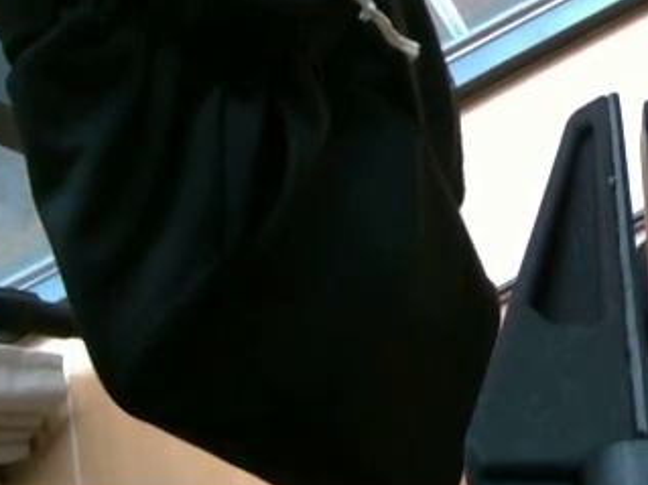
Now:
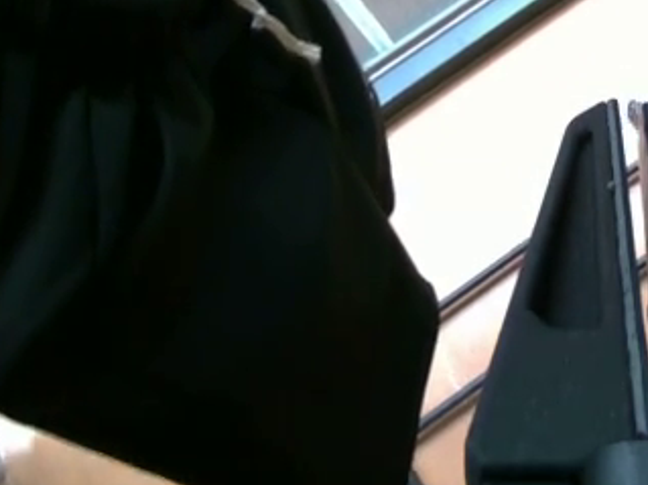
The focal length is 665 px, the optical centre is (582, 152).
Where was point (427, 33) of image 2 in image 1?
[506, 22]
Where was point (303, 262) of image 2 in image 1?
[392, 267]
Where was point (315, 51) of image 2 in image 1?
[414, 47]
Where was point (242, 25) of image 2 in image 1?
[352, 17]
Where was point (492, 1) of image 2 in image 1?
out of view
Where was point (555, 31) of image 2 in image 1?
[635, 33]
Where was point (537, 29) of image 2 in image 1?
[617, 29]
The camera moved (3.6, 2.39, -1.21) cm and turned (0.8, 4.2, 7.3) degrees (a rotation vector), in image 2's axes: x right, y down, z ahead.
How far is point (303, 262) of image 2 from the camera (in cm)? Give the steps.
Match in image 1: (392, 267)
Lens distortion: small
With the camera's turn undone = (392, 267) rotated by (-0.8, -4.2, -7.3) degrees = (355, 306)
Shift in x = 355 - 303 = 52 px
Pixels from centre = 355 - 582 = -227 px
Depth = (focal length * move right - pixels from centre * move ahead) / shift = (665 * 3.6 - (-227) * (-1.21)) / 52 = (2394 - 274.67) / 52 = 2119.33 / 52 = 40.8 cm
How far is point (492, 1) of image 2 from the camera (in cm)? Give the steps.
Match in image 1: out of view, so can't triangulate
Estimated depth ≈ 150.8 cm
